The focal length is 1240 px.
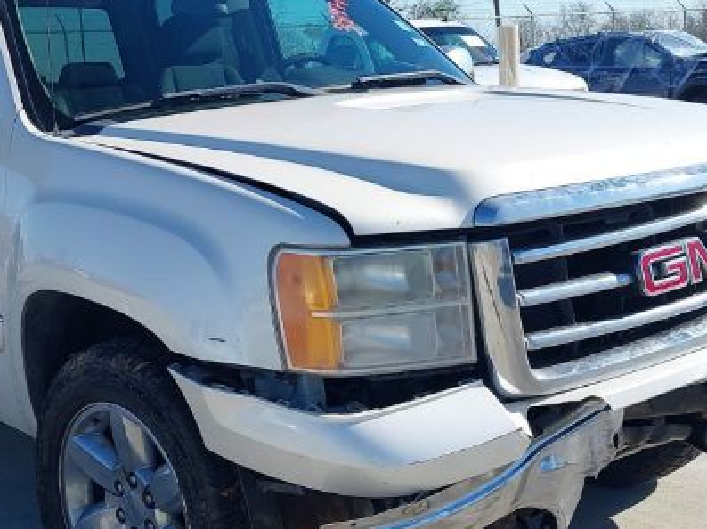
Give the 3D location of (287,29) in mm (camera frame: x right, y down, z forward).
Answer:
(-236, -830, 4441)

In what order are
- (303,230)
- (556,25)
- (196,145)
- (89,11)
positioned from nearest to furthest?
1. (303,230)
2. (196,145)
3. (89,11)
4. (556,25)

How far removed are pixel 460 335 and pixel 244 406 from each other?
1.65ft

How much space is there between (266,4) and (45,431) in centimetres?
183

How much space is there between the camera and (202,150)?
10.5 feet

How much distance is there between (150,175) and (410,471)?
3.40 feet

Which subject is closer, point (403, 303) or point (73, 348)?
point (403, 303)

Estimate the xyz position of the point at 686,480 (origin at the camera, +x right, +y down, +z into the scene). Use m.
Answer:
(1.21, 0.78, 4.54)

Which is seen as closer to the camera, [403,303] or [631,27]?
[403,303]

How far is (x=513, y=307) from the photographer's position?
2.77 m

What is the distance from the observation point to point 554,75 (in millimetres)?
5418

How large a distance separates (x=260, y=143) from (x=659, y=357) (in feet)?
3.73

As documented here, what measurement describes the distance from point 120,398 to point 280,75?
1520mm

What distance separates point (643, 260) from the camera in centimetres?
306

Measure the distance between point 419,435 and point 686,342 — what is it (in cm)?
90

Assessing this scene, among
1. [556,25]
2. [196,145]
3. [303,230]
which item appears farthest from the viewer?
[556,25]

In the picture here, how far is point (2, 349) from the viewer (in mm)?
3709

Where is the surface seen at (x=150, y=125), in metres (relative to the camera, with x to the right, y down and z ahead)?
(-0.58, -0.40, 3.56)

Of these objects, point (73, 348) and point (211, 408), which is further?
point (73, 348)

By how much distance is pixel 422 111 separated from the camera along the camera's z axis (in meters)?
3.68

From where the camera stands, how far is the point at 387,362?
8.89 feet

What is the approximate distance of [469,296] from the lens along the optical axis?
275 cm

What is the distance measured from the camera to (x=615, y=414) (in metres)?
2.89
